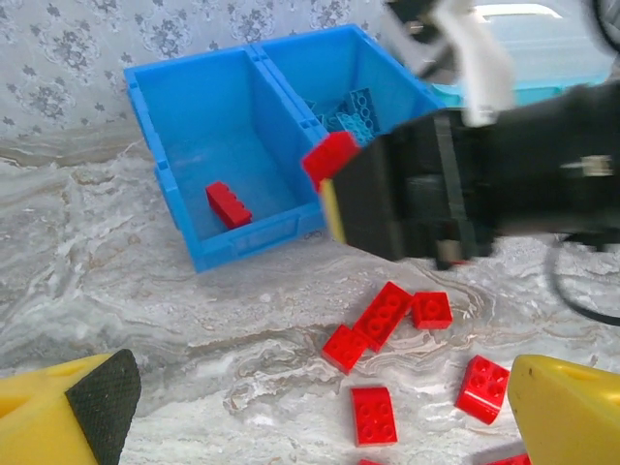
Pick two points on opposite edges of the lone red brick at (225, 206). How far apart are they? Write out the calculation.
Physical span ≈ 3.1 cm
Endpoints: (216, 214), (237, 197)
Apparent span = √((237 − 216)² + (214 − 197)²) = 27 px
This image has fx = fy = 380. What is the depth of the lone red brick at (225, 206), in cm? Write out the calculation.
Distance = focal length × physical span / apparent span = 380 × 3.1 / 27 = 43.6 cm
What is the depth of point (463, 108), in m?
0.153
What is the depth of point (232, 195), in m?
0.423
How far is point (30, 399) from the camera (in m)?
0.069
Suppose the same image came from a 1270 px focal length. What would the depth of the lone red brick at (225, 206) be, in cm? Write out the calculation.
Distance = focal length × physical span / apparent span = 1270 × 3.1 / 27 = 145.8 cm
